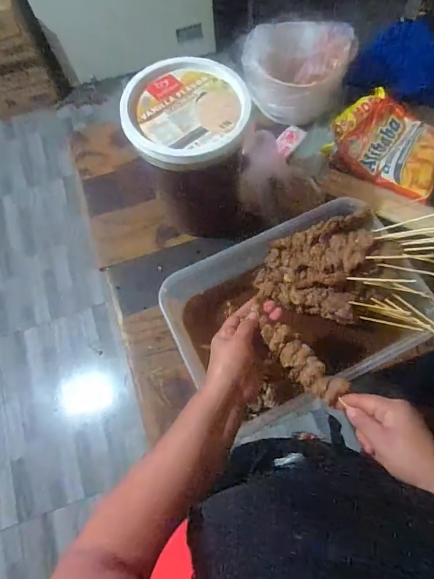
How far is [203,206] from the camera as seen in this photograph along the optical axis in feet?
2.35

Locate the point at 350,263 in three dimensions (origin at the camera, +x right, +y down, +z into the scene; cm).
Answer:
(19.6, -3.8, 56.6)

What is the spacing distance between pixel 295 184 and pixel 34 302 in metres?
1.13

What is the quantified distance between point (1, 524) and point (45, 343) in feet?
1.83

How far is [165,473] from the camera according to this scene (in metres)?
0.38

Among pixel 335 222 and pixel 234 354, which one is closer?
pixel 234 354

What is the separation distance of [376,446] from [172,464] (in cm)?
20.4

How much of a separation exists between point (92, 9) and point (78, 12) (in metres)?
0.06

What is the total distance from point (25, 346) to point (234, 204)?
3.455 ft

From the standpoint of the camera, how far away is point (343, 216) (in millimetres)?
593

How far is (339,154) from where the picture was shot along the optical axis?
725 millimetres

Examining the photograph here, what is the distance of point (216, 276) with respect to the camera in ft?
2.06

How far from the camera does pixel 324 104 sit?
73.2 centimetres

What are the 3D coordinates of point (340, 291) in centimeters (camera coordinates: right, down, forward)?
(18.6, 0.3, 58.0)

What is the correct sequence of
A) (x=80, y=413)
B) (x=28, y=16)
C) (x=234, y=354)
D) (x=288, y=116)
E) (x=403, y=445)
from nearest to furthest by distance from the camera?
(x=403, y=445) < (x=234, y=354) < (x=288, y=116) < (x=80, y=413) < (x=28, y=16)

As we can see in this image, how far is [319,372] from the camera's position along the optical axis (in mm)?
446

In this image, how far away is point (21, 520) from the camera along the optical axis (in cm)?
124.4

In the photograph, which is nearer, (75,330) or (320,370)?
(320,370)

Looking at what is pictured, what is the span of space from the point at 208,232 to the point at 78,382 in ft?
3.02

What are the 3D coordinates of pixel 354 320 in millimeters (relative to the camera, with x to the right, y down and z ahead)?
(212, 47, 594)

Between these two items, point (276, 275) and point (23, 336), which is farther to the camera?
point (23, 336)

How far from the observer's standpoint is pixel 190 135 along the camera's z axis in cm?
51.0

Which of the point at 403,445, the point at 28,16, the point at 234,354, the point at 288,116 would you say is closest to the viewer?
the point at 403,445
